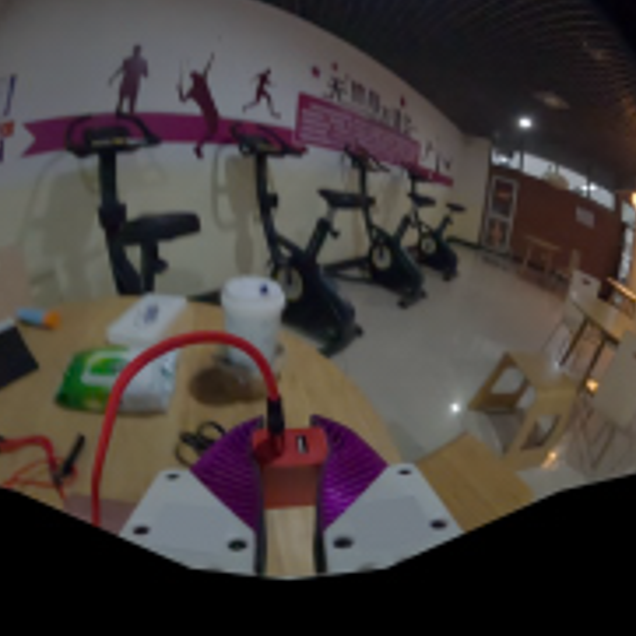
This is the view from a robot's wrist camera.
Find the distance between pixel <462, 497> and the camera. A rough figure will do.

Roughly 25 inches.

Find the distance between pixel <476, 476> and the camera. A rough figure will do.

Roughly 27 inches.

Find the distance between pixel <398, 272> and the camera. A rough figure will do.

Roughly 120 inches.

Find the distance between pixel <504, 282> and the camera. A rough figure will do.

Roughly 168 inches.

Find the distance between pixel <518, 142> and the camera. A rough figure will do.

Roughly 198 inches.

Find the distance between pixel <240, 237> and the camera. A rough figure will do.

Roughly 95 inches.

